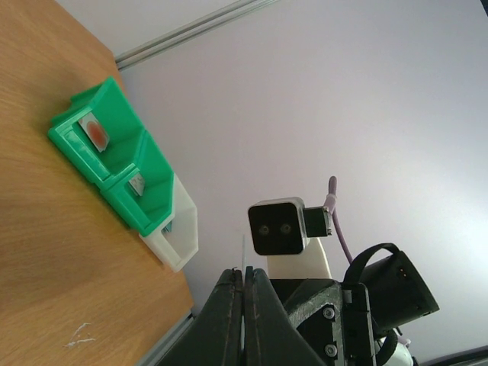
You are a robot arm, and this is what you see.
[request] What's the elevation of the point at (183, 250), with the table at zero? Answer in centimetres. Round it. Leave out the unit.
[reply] 5
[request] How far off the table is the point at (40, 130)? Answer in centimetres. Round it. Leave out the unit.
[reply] 0
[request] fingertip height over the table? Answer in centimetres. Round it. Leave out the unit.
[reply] 26
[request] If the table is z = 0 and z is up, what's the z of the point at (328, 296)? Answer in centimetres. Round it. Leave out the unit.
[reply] 29
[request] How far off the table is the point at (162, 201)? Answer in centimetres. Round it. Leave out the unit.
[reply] 6
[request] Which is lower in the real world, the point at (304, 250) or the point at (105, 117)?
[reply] point at (105, 117)
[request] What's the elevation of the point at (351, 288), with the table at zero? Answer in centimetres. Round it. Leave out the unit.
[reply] 31
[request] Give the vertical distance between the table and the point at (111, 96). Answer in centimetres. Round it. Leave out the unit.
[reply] 6
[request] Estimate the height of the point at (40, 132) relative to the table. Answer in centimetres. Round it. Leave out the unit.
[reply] 0
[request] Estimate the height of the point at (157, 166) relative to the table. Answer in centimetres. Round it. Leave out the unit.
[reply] 6
